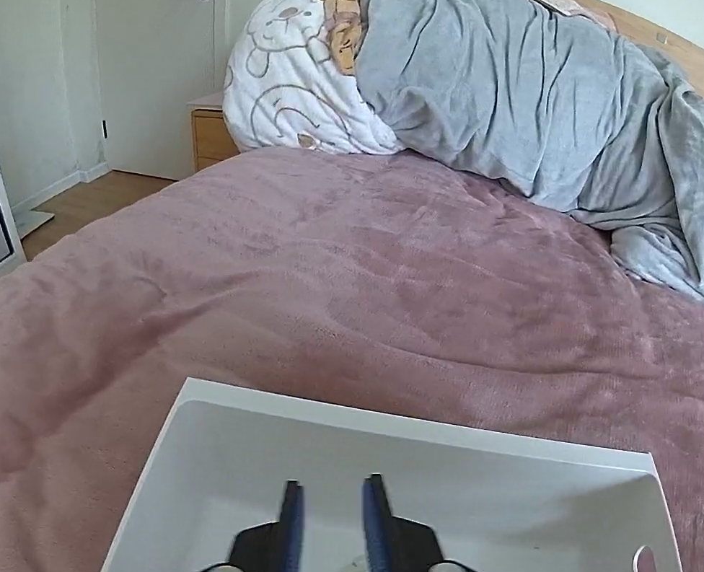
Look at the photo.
est. distance the rolled grey duvet at (539, 122) to the white tray at (395, 421) - 71.0 centimetres
est. distance the spot at pixel (443, 250) to the spot at pixel (198, 327) - 34.1 centimetres
est. distance the spot at pixel (23, 143) to the spot at pixel (468, 77) - 206.9 centimetres
est. distance the spot at pixel (341, 433) to the spot at pixel (413, 422) - 3.9 centimetres
camera-to-white tray at (395, 421) distance - 22.2 centimetres
the spot at pixel (341, 433) depth (from camera) - 21.7 centimetres
further back: the spot at pixel (443, 250) or the rolled grey duvet at (539, 122) - the rolled grey duvet at (539, 122)
distance from camera to the spot at pixel (23, 143) - 167.8 centimetres
